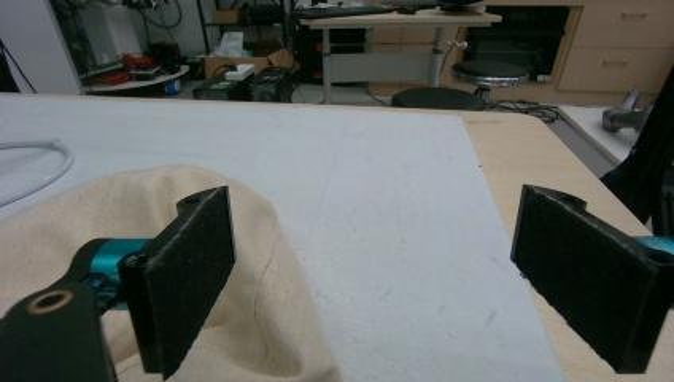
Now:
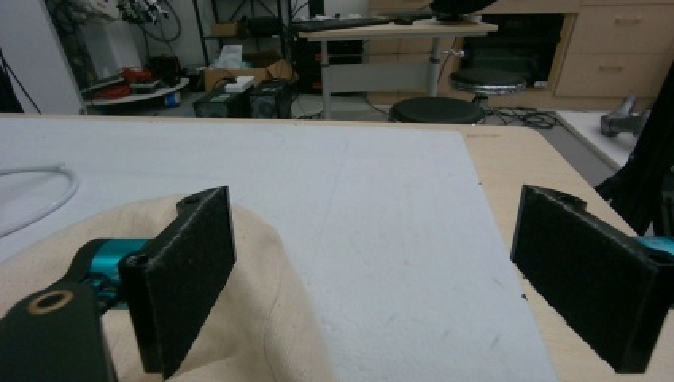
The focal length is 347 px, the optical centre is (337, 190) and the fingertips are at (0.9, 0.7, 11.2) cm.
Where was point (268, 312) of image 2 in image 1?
[260, 277]
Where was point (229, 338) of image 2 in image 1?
[220, 307]
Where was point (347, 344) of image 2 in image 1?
[341, 317]
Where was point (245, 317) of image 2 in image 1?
[236, 281]
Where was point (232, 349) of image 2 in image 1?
[224, 317]
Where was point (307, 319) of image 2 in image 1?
[300, 290]
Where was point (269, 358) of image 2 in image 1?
[259, 321]
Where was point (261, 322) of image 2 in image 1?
[252, 286]
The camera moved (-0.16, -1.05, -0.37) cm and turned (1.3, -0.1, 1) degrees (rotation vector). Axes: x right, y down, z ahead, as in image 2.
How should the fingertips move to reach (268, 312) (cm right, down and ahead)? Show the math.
In image 1: (260, 277)
Lens distortion: small
With the camera's turn undone = (260, 277) rotated by (-1.3, 0.1, -1) degrees = (262, 287)
Parallax in y = 287 - 312 = -25 px
Pixels from centre = 287 - 190 = 97 px
Depth = (focal length * move down - pixels from centre * move ahead) / parallax = (347 * (-1.05) - 97 * (-0.37)) / (-25) = (-364.35 - (-35.89)) / (-25) = -328.46 / (-25) = 13.1 cm
Right of the camera = (x - centre x) * depth / focal length = (268 - 337) * 13.1 / 347 = -2.6 cm
Down from the camera = (y - centre y) * depth / focal length = (312 - 190) * 13.1 / 347 = 4.6 cm
From the fingertips = (right, down, depth) - fingertips = (-2.6, 4.6, 13.1) - (0.9, 0.7, 11.2) = (-3.5, 3.9, 1.9) cm
If I closed now, would that point be between the fingertips? no
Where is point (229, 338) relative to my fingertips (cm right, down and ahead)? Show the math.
In image 1: (220, 307)
Lens distortion: small
With the camera's turn undone = (220, 307) rotated by (-1.3, 0.1, -1) degrees = (222, 318)
Parallax in y = 318 - 338 = -20 px
Pixels from centre = 318 - 190 = 128 px
Depth = (focal length * move down - pixels from centre * move ahead) / parallax = (347 * (-1.05) - 128 * (-0.37)) / (-20) = (-364.35 - (-47.36)) / (-20) = -316.99 / (-20) = 15.8 cm
Right of the camera = (x - centre x) * depth / focal length = (229 - 337) * 15.8 / 347 = -4.9 cm
Down from the camera = (y - centre y) * depth / focal length = (338 - 190) * 15.8 / 347 = 6.7 cm
From the fingertips = (right, down, depth) - fingertips = (-4.9, 6.7, 15.8) - (0.9, 0.7, 11.2) = (-5.8, 6.0, 4.6) cm
If I closed now, would that point be between the fingertips? no
